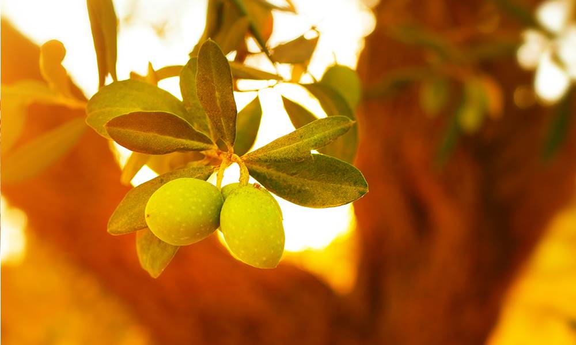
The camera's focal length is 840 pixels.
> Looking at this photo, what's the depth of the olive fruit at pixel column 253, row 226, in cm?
21.5 centimetres.
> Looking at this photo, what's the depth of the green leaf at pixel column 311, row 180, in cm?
23.3 centimetres.
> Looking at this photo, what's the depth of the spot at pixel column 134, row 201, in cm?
23.4 centimetres.
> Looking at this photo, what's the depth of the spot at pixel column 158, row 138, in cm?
23.2 centimetres.
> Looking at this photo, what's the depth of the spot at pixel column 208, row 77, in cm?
23.0 centimetres.
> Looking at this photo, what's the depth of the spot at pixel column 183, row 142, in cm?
23.7 centimetres.
